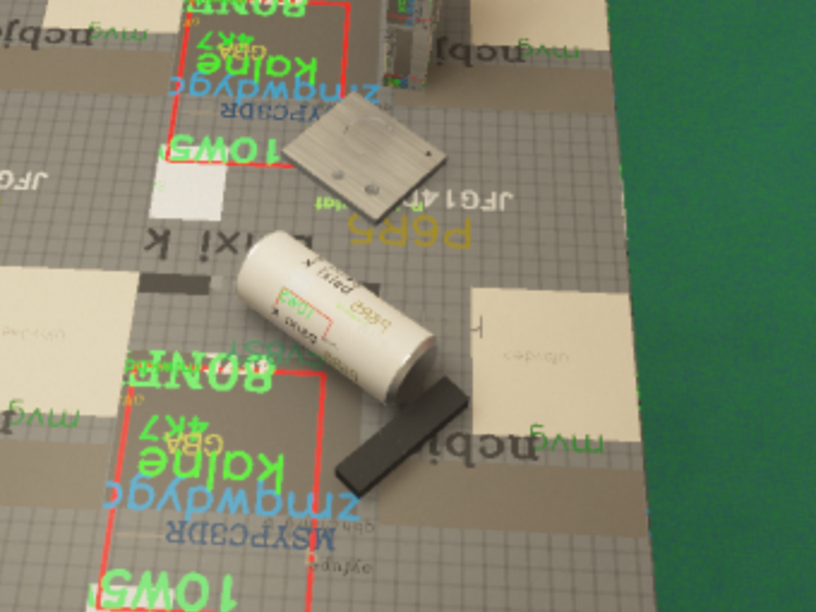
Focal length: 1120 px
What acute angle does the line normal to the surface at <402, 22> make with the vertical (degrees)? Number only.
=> 90
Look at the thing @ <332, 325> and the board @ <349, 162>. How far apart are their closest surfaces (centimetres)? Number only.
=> 6.3
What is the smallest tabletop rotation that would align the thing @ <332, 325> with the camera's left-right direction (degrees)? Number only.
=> 38
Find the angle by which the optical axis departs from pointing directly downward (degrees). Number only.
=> 32
